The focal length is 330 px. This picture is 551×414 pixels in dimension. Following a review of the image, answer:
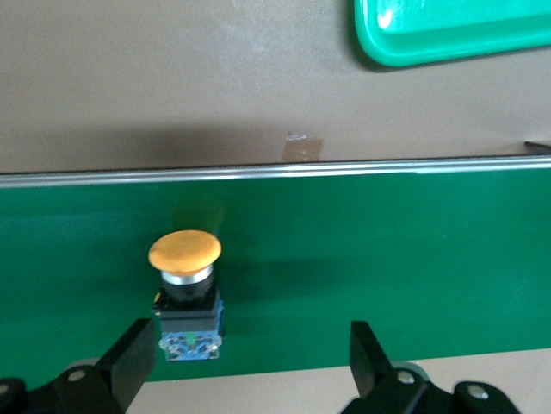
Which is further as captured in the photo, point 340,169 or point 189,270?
point 340,169

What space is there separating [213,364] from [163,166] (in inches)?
5.97

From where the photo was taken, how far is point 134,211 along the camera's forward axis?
19.8 centimetres

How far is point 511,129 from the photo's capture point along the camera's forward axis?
0.27 meters

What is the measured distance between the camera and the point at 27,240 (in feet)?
0.65

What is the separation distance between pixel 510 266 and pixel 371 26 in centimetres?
19.0

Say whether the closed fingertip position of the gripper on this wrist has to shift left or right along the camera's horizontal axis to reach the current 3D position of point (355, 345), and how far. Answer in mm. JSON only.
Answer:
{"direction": "right", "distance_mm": 43}

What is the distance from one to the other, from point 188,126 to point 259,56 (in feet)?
0.24

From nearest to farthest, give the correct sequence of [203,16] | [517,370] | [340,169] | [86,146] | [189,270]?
[189,270]
[340,169]
[203,16]
[86,146]
[517,370]

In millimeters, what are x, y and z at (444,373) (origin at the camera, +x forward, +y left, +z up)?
(361, -182, -180)

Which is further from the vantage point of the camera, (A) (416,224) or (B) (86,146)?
(B) (86,146)

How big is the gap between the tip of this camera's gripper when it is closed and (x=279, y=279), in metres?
0.06

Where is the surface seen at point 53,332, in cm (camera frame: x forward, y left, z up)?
(22.0, 15.0, -8.3)

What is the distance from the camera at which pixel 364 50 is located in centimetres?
22.0

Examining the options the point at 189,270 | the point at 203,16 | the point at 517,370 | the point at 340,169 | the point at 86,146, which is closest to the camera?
the point at 189,270

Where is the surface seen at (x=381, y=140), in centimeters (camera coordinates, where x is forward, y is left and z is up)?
(26.4, -8.3, 5.4)

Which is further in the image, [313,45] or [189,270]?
[313,45]

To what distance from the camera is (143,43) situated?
0.23m

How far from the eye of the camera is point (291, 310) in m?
0.23

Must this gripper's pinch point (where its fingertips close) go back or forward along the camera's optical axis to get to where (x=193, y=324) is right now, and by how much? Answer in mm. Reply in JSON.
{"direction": "forward", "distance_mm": 31}

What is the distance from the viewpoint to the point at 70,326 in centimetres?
22.0

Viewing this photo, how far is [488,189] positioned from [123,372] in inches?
8.81

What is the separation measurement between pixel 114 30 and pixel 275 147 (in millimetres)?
136

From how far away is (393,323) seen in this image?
24.0cm

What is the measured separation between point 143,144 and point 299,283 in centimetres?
15.4

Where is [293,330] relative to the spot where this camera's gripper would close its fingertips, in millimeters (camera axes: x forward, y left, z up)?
(72, -22, -27)

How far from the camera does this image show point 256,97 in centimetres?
24.6
